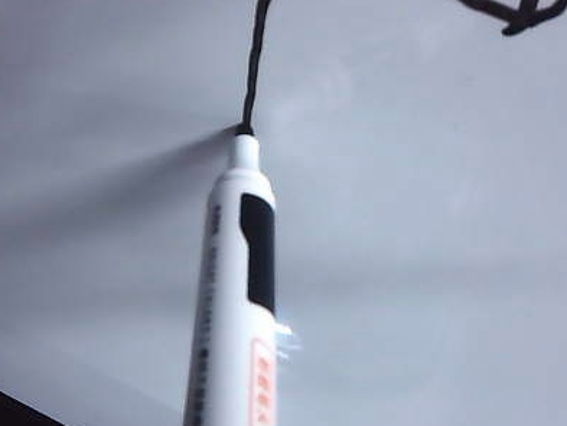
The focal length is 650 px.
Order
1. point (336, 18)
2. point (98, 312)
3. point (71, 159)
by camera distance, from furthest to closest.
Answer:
point (98, 312)
point (71, 159)
point (336, 18)

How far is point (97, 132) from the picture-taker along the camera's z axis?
0.188 m

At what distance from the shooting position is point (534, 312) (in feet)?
0.550

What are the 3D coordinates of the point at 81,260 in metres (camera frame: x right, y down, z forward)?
(-0.073, 0.017, 0.237)

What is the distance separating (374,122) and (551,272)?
56 mm

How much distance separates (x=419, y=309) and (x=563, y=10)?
9.2 cm

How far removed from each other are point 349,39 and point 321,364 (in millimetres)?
121

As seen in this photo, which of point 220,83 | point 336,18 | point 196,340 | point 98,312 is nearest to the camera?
point 196,340

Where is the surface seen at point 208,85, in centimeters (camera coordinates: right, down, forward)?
(-1.8, -3.1, 16.1)

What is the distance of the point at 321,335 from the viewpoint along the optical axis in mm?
211

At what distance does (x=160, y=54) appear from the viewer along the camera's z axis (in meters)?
0.160

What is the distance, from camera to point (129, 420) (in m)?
0.316

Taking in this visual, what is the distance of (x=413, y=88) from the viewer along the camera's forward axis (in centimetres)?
14.0

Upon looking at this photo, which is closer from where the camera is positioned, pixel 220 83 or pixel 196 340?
pixel 196 340

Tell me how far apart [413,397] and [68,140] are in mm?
135

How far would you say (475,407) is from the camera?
204 mm

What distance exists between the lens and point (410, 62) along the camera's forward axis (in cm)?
13.6

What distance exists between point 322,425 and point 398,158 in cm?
13.3

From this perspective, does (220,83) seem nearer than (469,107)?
No

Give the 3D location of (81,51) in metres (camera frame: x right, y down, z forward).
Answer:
(-0.052, -0.041, 0.170)

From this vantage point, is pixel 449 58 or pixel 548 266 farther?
pixel 548 266

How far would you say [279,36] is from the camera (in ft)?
0.473

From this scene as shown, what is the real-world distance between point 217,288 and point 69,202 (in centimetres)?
11.3
